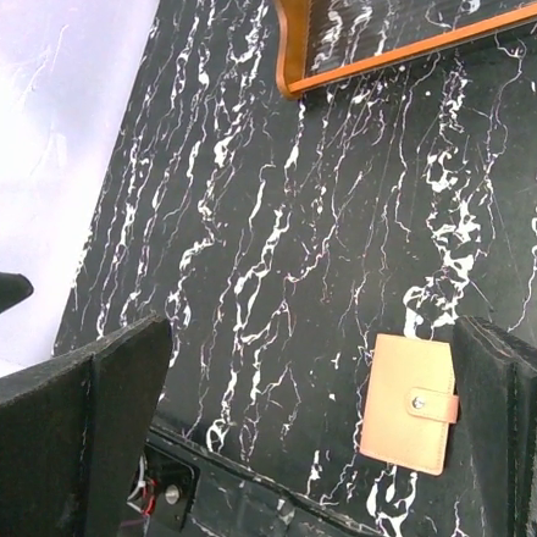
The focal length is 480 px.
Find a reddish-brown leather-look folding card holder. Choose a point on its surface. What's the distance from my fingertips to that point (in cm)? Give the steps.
Where the fingertips would meet: at (310, 324), depth ≈ 14.9 cm
Reddish-brown leather-look folding card holder: at (410, 413), depth ≈ 39.3 cm
Ahead = object depth - fingertip depth = 39.3 - 14.9 = 24.4 cm
Right of the fingertips ≈ 6.9 cm
Down from the fingertips ≈ 10.0 cm
Straight-line distance = √(ahead² + right² + down²) = √(24.4² + 6.9² + 10.0²) = 27.3 cm
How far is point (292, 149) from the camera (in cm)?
56.4
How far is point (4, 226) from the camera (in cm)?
68.5
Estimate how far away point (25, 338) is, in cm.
73.0
